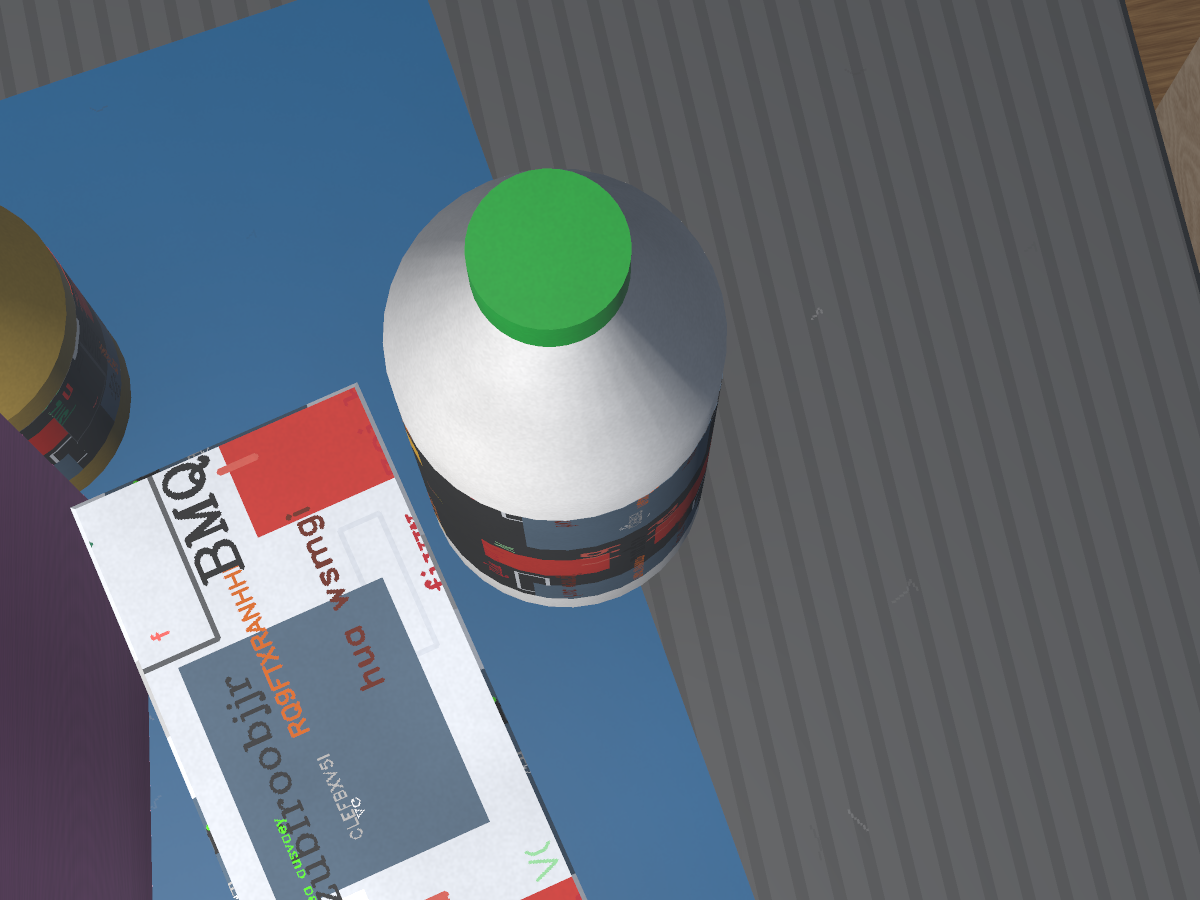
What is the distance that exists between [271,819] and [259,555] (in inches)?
1.82

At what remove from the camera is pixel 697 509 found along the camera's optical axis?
2.267 feet

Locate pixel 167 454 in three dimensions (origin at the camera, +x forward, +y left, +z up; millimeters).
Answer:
(700, 110, -1)

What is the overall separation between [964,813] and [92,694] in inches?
8.54

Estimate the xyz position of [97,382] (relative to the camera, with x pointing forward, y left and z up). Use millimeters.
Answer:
(659, 120, 16)

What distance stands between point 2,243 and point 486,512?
0.127 m

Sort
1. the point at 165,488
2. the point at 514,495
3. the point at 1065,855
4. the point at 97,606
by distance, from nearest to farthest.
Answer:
1. the point at 165,488
2. the point at 514,495
3. the point at 97,606
4. the point at 1065,855

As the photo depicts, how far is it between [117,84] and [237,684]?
282 mm

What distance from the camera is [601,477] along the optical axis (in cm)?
54.6

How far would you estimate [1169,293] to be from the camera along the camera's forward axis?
708 mm

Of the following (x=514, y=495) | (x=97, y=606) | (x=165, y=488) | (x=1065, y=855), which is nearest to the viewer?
(x=165, y=488)

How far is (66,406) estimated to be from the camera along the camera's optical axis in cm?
64.0

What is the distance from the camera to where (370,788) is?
1.565 ft

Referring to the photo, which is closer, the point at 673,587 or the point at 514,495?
the point at 514,495

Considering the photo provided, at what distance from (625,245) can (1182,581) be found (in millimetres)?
253

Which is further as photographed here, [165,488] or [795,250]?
[795,250]

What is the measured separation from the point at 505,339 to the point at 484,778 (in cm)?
8.7

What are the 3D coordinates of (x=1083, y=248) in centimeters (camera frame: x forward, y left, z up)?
(71.0, -12.4, 5.2)

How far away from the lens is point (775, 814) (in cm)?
68.2

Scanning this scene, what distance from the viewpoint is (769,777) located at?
68.4 cm

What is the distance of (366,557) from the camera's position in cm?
48.5

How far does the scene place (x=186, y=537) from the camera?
0.486m

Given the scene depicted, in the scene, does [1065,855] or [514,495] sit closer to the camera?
[514,495]
